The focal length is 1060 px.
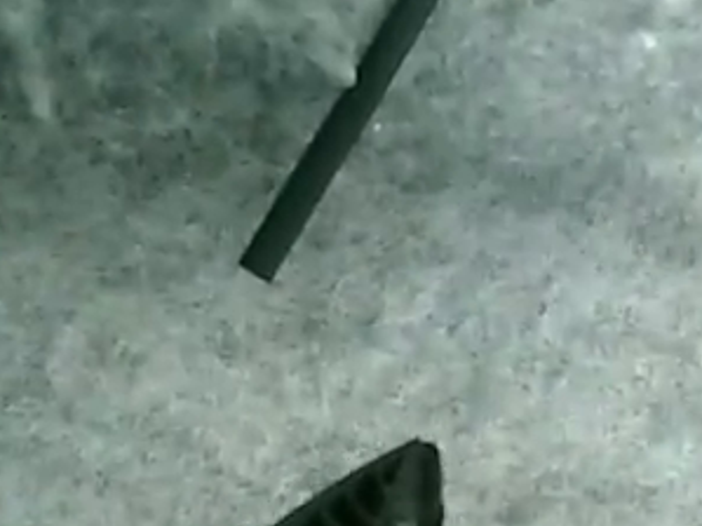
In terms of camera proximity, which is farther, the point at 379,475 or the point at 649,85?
the point at 649,85

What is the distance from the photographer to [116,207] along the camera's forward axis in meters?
0.173

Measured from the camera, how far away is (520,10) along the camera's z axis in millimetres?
161

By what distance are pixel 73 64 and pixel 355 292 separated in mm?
55

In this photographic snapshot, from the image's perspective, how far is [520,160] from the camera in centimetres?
16.2

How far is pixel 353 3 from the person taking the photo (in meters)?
0.164

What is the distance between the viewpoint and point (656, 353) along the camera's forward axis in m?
0.162

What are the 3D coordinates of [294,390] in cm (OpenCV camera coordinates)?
(-0.9, 2.0, 17.1)

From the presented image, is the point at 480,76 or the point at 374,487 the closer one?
the point at 374,487

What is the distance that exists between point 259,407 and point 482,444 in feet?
0.118

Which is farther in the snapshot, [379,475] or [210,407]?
[210,407]

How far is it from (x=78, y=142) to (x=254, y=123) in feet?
0.089

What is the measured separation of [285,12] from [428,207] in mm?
37

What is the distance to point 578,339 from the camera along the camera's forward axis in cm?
16.4

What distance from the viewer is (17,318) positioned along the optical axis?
6.96 inches

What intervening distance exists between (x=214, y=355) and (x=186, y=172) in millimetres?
29

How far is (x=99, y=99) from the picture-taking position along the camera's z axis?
171 millimetres

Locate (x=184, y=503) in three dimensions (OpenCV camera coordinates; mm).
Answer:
(-26, 39, 176)

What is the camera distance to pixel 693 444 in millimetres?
162

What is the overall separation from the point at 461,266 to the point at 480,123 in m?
0.022

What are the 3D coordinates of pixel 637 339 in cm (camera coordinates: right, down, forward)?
(4.5, 1.2, 16.2)
